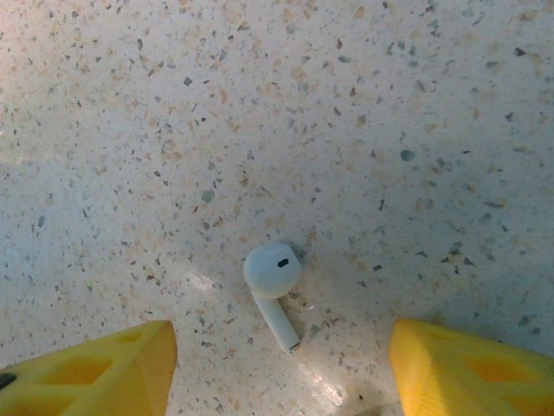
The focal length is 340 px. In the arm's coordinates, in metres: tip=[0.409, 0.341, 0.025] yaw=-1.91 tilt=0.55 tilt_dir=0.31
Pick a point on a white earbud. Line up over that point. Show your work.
White earbud: at (273, 282)
Spot straight below the gripper: (292, 327)
Error right in the image ≈ -0.003 m
Error up in the image ≈ 0.015 m
Image right, in the arm's axes = (cos(yaw), sin(yaw)) = (cos(-1.91), sin(-1.91)) = (-0.333, -0.943)
Image up, in the arm's axes = (-sin(yaw), cos(yaw)) = (0.943, -0.333)
Move = error right × image right + error up × image up = -0.003 × (-0.333, -0.943) + 0.015 × (0.943, -0.333) = (0.015, -0.002) m
Goal = tip + move = (0.409, 0.341) + (0.015, -0.002) = (0.424, 0.339) m
Distance to move = √(0.015² + (-0.002)²) = 0.015 m
Lined up to begin with (within 0.02 m)? 0.015 < 0.02, so yes
